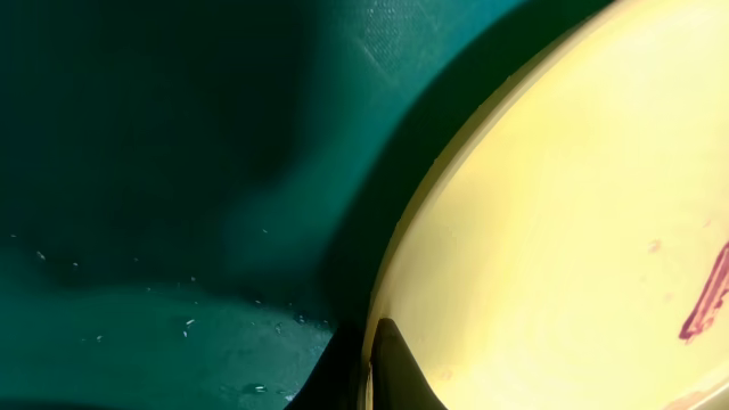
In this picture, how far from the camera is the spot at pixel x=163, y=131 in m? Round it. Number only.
0.07
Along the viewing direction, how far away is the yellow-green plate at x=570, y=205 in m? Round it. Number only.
0.09
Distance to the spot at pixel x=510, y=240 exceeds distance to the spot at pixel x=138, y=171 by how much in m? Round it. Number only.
0.02
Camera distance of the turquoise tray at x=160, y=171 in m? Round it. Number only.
0.07
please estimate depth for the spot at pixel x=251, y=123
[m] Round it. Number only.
0.07
